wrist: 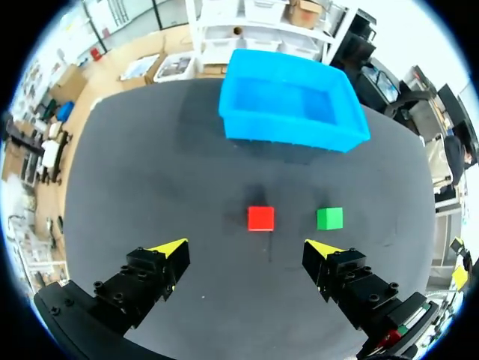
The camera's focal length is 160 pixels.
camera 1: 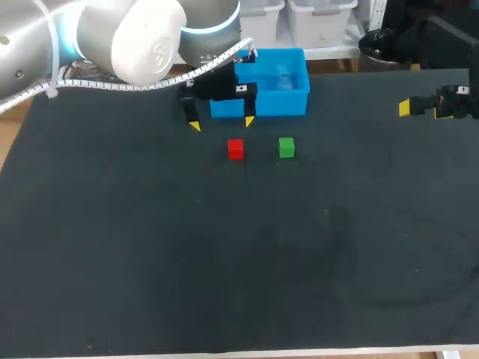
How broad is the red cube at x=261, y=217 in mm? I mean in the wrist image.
My estimate is 34 millimeters.
